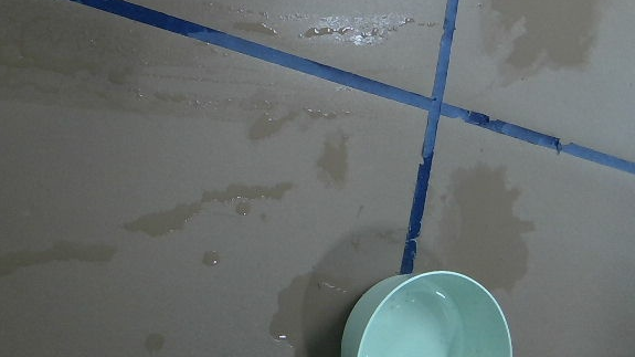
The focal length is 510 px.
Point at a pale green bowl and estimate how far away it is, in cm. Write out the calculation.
Pixel: (432, 327)
Edge pixels: (346, 327), (507, 327)
Apparent size = 507 - 346 = 161 px
Physical size: about 11.1 cm
Distance from the camera = focal length * physical size / apparent size = 510 * 11.1 / 161 = 35.2 cm
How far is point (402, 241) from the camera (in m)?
0.377
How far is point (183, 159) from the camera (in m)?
0.329
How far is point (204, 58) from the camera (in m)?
0.338
